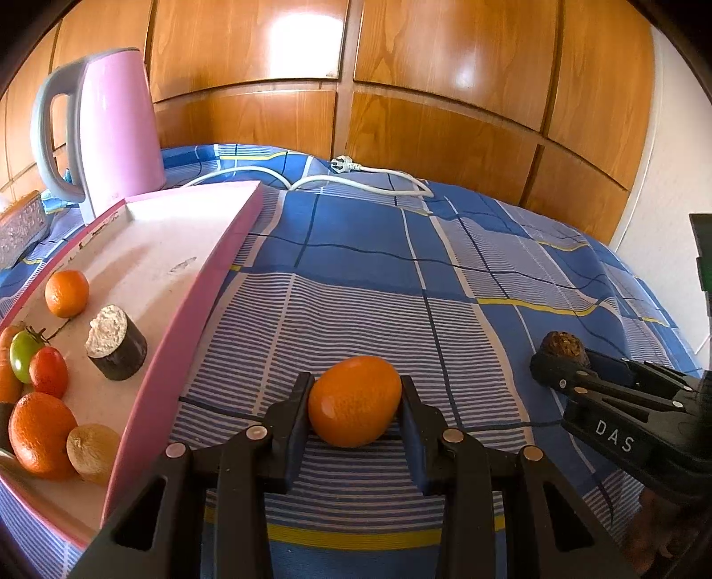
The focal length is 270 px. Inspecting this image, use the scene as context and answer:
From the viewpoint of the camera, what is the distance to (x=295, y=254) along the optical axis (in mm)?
208

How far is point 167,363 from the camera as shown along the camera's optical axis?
9.1 centimetres

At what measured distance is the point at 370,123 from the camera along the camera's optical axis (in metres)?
0.378

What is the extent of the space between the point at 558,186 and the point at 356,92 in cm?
45.7

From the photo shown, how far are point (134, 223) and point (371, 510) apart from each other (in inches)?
13.56

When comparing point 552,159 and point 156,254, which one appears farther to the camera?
point 552,159

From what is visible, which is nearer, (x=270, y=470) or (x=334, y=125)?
(x=270, y=470)

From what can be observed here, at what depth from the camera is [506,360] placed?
0.496ft

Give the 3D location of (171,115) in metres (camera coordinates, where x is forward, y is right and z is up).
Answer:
(0.324, -0.336, 0.360)

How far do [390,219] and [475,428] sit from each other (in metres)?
0.224

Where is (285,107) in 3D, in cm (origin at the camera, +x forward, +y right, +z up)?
(35.0, -11.2, 33.4)

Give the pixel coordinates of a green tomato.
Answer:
(22, 356)

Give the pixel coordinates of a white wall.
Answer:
(667, 200)

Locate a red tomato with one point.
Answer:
[48,372]

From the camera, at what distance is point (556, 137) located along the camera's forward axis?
350 mm

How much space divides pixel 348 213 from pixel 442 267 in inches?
4.37

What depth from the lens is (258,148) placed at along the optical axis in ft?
1.266

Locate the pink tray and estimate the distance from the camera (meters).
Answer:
[178, 356], 0.102 meters

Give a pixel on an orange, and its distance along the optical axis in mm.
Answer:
(354, 401), 92 mm

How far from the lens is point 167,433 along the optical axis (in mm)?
86

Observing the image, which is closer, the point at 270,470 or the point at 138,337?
the point at 270,470

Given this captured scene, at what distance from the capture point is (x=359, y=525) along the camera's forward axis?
0.077 metres

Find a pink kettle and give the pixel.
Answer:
(115,129)
